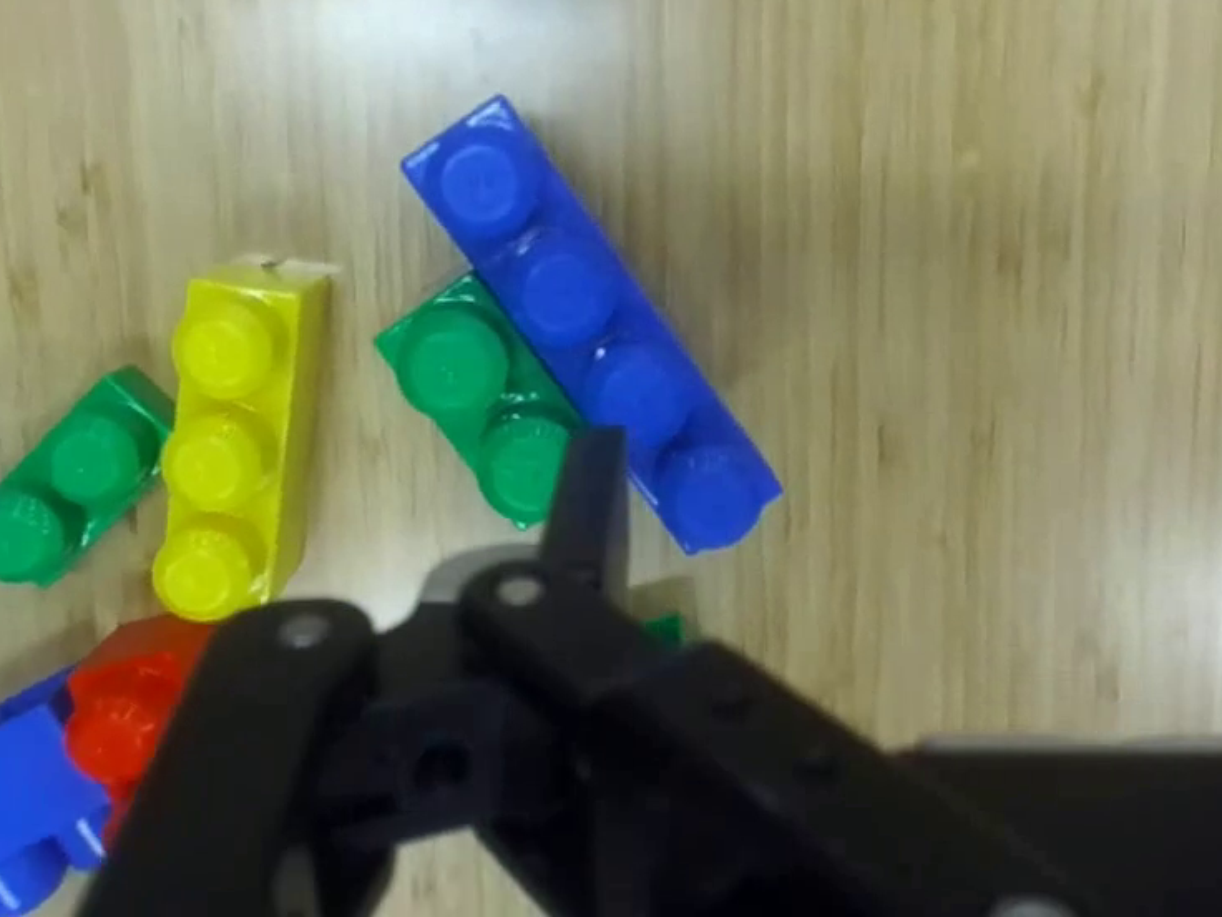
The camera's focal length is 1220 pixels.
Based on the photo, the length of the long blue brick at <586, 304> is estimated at 12.0 centimetres.
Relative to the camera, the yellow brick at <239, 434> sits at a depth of 32.5 centimetres.
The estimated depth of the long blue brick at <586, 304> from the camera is 28.6 centimetres.
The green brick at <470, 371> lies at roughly 28.8 centimetres from the camera.
